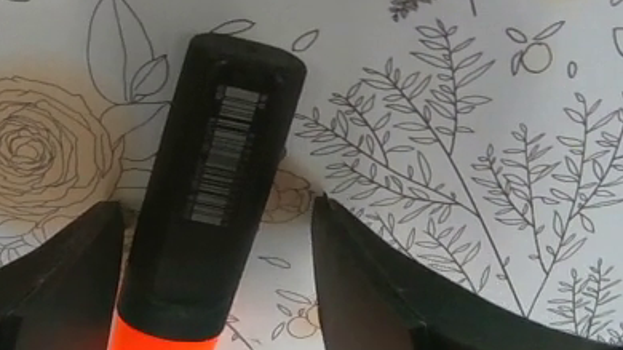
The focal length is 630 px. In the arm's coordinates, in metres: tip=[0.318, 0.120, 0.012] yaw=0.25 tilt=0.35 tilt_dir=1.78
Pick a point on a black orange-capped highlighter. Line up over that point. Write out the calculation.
Black orange-capped highlighter: at (206, 175)
Spot straight below the gripper: (215, 212)
Offset right in the picture ~ -0.001 m
Offset up in the picture ~ 0.019 m
Picture right, in the arm's axes = (cos(yaw), sin(yaw)) = (cos(0.25), sin(0.25)) = (0.969, 0.247)
Picture up, in the arm's axes = (-sin(yaw), cos(yaw)) = (-0.247, 0.969)
Move = offset right * picture right + offset up * picture up = -0.001 * (0.969, 0.247) + 0.019 * (-0.247, 0.969) = (-0.006, 0.018) m
Target = tip + move = (0.318, 0.120) + (-0.006, 0.018) = (0.312, 0.138) m
Distance to move = sqrt((-0.006)**2 + 0.018**2) = 0.019 m
Lined up to begin with (within 0.02 m)? 0.019 < 0.02, so yes
